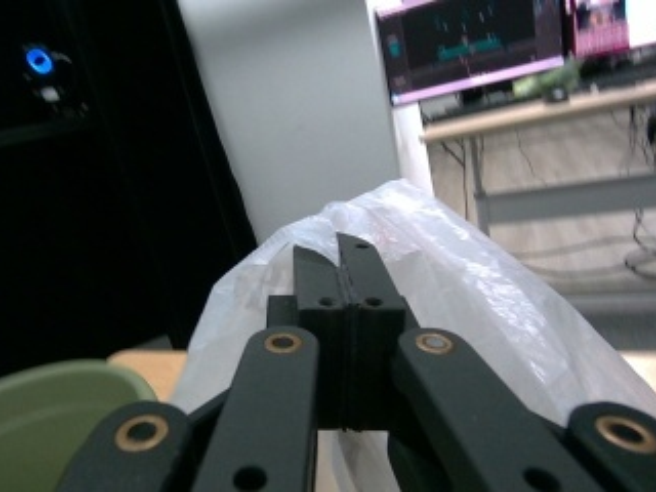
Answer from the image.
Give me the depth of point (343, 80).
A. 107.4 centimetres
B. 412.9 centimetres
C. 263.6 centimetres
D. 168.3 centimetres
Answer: D
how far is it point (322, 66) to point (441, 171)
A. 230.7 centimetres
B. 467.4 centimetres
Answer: A
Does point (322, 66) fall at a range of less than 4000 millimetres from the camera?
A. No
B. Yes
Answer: B
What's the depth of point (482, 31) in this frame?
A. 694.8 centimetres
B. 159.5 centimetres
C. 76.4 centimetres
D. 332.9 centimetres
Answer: B
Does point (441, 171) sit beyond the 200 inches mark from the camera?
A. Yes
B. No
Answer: B
